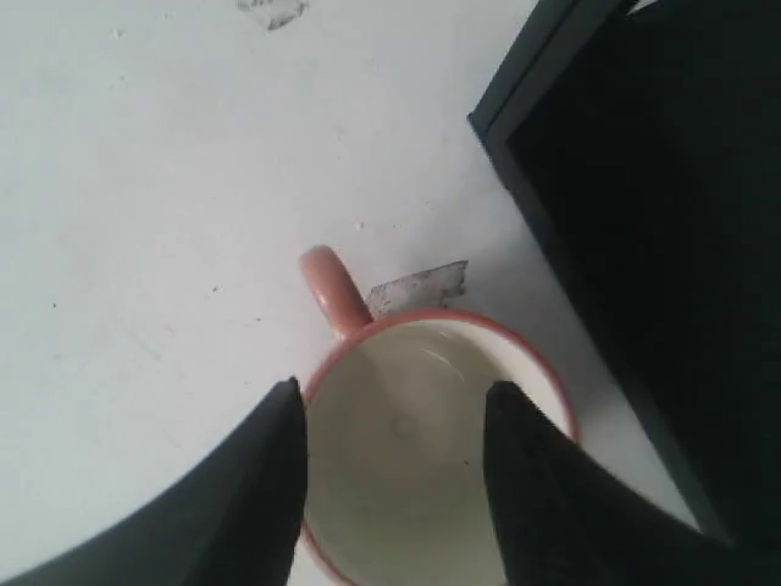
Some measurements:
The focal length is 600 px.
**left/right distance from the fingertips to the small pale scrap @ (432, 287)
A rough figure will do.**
0.02 meters to the right to line up with the small pale scrap @ (432, 287).

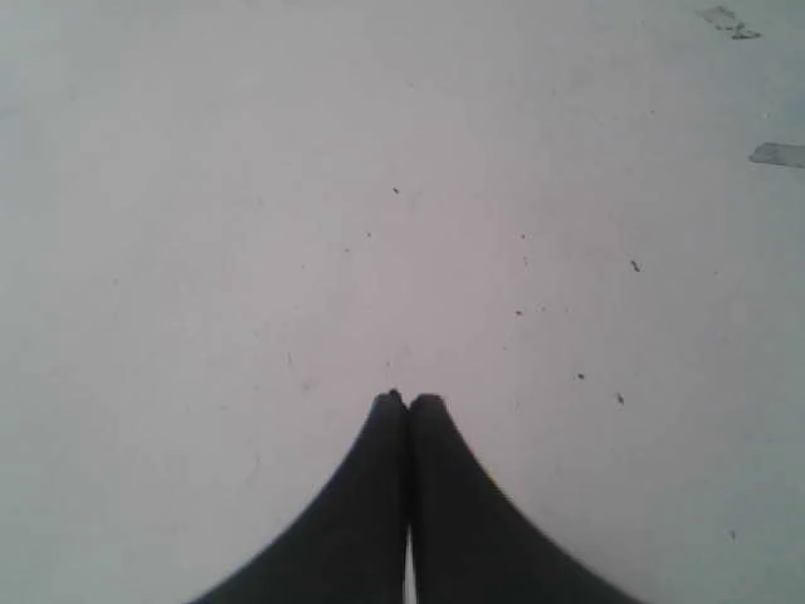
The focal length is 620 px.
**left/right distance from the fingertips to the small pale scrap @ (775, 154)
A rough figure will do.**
0.21 meters to the right to line up with the small pale scrap @ (775, 154).

